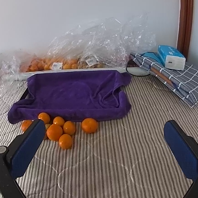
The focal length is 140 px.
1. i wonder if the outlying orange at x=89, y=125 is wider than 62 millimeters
no
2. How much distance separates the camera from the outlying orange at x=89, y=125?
325 millimeters
